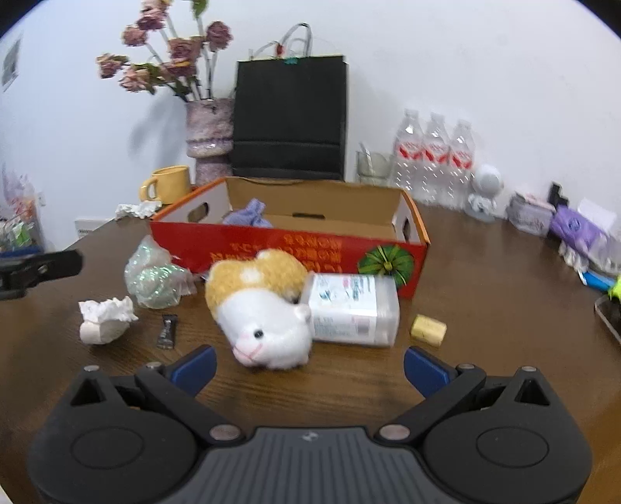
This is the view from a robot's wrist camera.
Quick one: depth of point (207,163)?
63.8 centimetres

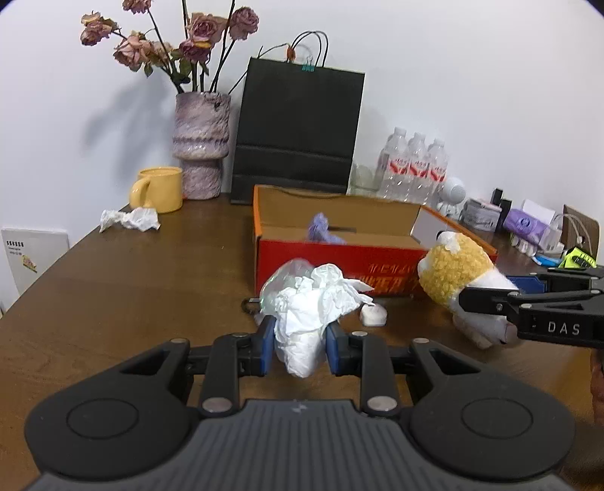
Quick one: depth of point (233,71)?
57.1 centimetres

